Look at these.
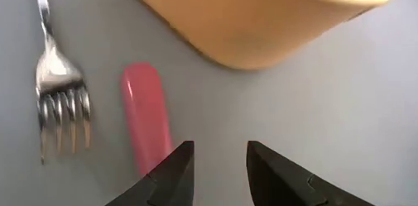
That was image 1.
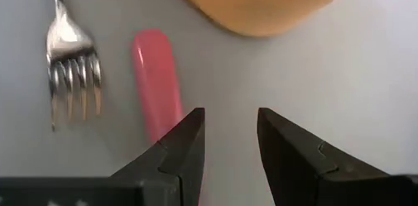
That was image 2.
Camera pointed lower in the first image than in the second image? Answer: no
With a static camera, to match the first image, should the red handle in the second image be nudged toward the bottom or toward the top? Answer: toward the bottom
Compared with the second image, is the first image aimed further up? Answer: yes
